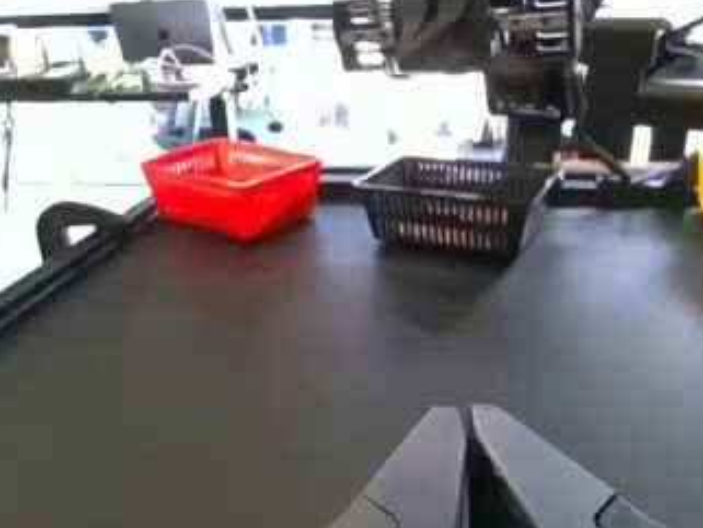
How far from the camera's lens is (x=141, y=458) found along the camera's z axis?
37.0 cm

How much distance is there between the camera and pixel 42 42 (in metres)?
2.486

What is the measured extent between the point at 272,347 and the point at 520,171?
0.312 meters

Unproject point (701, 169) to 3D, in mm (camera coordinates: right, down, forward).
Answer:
(316, -85, 635)

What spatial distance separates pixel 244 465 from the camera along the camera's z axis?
1.187ft

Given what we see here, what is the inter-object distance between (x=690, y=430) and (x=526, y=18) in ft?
1.003

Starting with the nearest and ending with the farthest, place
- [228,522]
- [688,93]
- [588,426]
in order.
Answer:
[228,522], [588,426], [688,93]

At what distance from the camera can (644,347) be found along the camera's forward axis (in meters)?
0.450

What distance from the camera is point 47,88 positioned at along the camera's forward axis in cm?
213.1

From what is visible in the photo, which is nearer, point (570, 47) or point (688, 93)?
point (570, 47)

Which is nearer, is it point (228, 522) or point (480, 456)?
point (480, 456)

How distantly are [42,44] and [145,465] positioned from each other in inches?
97.13

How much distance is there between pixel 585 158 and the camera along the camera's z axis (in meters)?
0.749

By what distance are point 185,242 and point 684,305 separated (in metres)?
0.428

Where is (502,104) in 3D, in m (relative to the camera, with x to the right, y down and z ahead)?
(0.148, -0.155, 0.701)

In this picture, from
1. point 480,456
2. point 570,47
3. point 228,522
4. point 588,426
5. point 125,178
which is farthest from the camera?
point 125,178

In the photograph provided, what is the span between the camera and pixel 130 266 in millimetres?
618

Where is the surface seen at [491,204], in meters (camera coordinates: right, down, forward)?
(0.112, -0.046, 0.565)

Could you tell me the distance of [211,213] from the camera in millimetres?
668

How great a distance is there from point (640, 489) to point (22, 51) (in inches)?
100.91

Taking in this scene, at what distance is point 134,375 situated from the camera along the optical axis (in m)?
0.449

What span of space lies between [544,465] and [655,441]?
1.055 ft
